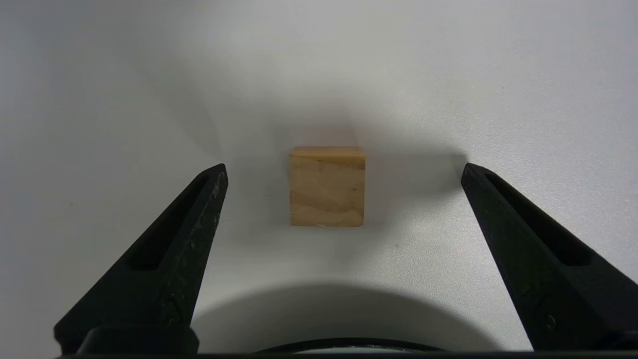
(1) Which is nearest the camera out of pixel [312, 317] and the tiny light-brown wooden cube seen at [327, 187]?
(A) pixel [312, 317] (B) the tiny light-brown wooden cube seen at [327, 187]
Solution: (B)
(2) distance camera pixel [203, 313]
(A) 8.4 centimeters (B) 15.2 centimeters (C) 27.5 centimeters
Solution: (B)
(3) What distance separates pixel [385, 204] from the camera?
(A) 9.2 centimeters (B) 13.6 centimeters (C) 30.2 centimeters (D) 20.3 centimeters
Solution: (B)
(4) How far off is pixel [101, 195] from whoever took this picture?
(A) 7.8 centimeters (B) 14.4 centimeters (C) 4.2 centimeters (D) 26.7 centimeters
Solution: (B)
